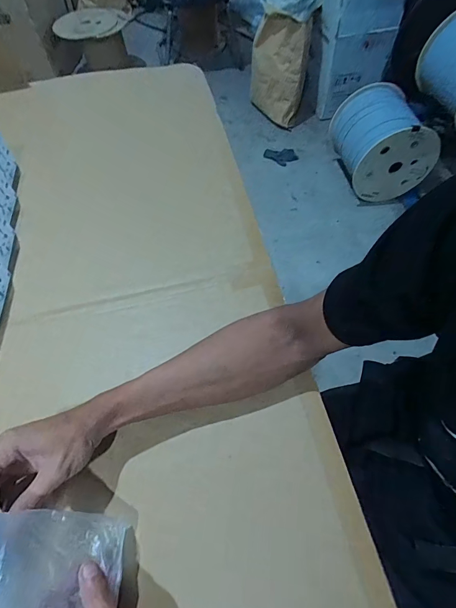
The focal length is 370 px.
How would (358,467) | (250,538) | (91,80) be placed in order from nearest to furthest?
(250,538) < (358,467) < (91,80)

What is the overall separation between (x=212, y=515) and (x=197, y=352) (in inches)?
6.83

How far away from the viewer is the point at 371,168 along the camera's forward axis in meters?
1.496

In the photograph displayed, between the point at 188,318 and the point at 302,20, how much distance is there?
5.842 feet

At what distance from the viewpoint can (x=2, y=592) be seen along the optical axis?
27.0 centimetres

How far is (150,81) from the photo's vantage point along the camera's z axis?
0.863 metres

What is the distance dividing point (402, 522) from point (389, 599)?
3.11 inches

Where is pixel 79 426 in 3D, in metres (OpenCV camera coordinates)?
(-0.150, 0.123, 0.370)

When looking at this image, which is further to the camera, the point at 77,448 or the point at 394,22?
the point at 394,22

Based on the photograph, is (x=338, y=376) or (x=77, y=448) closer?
(x=77, y=448)

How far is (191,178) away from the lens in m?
0.670

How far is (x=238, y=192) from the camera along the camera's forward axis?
660 mm

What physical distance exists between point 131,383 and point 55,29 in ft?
7.229

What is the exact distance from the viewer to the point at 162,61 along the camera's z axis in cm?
244.9

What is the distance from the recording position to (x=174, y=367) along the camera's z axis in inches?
16.01

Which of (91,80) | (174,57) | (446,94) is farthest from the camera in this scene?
(174,57)

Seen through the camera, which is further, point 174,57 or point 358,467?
point 174,57

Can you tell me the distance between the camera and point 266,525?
0.390 m

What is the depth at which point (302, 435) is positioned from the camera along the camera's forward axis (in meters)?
0.427

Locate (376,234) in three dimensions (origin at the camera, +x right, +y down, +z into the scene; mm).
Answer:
(613, -287, 1520)

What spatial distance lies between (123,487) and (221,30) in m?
2.695

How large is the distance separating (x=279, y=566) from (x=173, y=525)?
11.5 centimetres

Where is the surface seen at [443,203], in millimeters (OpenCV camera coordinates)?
(178, -83, 302)
